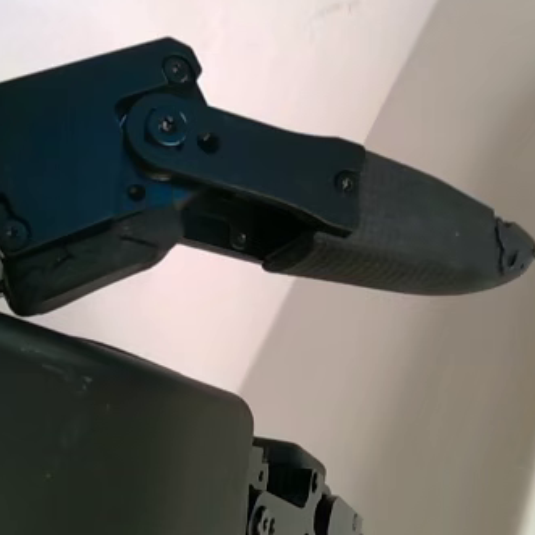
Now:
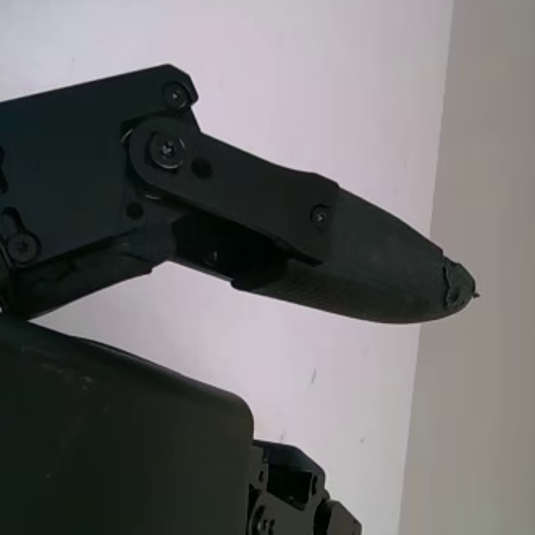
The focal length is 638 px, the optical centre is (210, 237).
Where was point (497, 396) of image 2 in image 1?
[302, 434]
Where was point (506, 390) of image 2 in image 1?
[312, 431]
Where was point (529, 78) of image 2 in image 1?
[435, 164]
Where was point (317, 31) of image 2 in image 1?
[246, 52]
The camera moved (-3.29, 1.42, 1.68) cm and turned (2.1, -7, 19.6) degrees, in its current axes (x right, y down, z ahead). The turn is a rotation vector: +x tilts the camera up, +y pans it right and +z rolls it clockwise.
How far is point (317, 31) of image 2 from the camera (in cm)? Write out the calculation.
Match in image 1: (246, 52)
Lens distortion: small
Without the rotation = (246, 52) rotated by (-2.1, 7, -19.6) degrees = (262, 61)
Shift in x = 262 - 317 = -55 px
Pixels from centre = 262 - 210 = 52 px
Depth = (focal length * move right - pixels from centre * move ahead) / shift = (638 * (-3.29) - 52 * 1.68) / (-55) = (-2099.02 - 87.36) / (-55) = -2186.38 / (-55) = 39.8 cm
